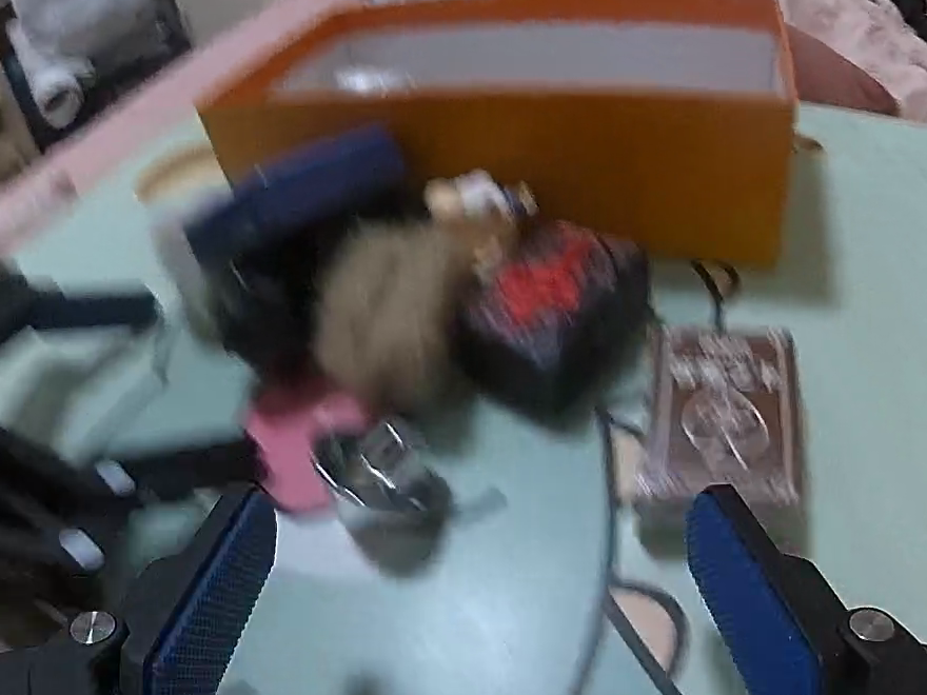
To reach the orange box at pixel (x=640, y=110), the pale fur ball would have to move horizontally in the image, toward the right.
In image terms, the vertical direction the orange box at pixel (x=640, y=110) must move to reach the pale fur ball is down.
